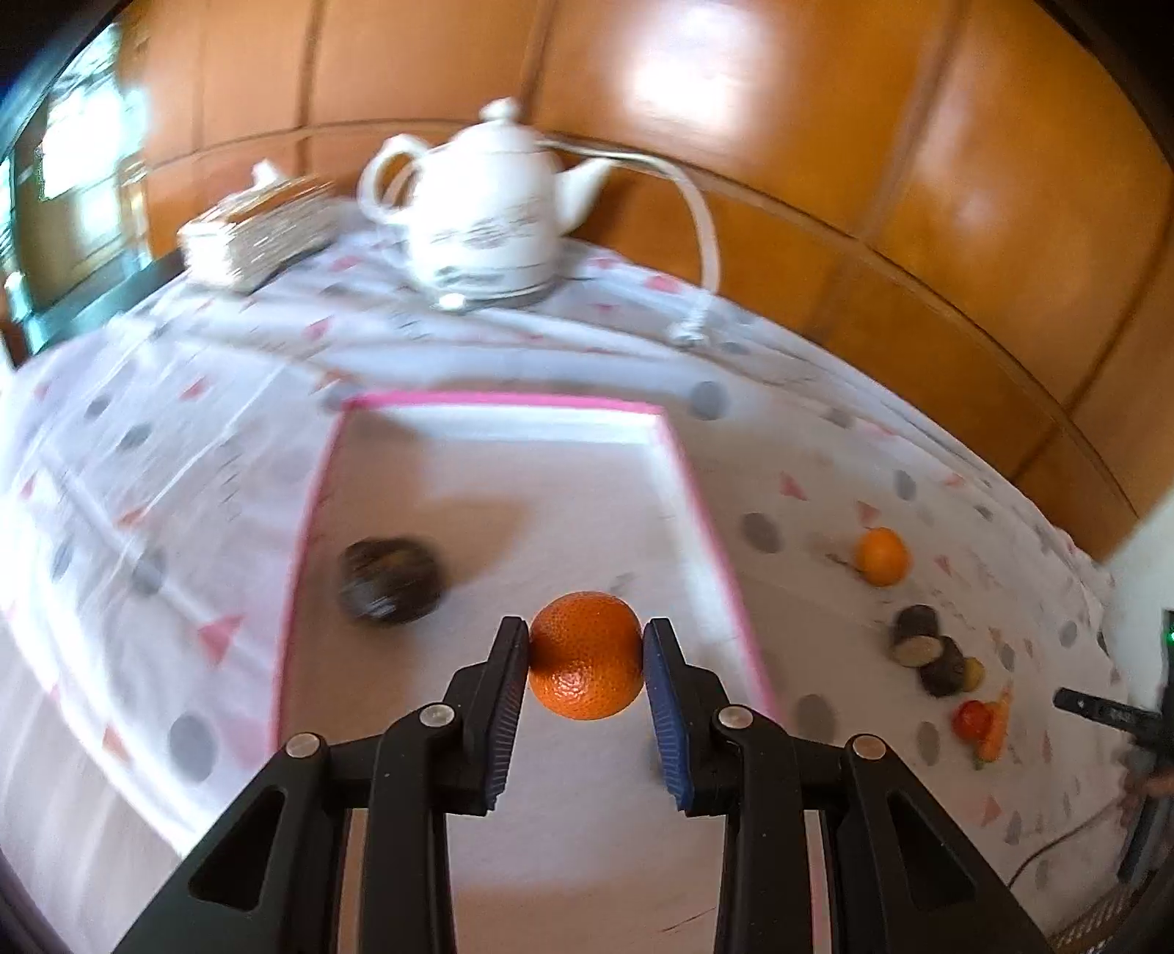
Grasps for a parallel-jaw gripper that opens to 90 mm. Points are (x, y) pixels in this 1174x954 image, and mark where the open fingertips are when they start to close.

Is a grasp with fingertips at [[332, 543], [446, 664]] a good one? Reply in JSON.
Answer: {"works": false, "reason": "blocked"}

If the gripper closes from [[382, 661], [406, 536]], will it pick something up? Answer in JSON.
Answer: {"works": true}

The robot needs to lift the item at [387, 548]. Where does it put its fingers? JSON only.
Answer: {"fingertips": [[375, 520], [423, 680]]}

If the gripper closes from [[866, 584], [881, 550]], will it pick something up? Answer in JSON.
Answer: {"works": true}

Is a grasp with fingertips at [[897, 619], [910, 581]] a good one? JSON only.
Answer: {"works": false, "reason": "misses"}

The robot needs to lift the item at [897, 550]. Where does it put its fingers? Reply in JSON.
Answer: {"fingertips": [[855, 532], [900, 592]]}

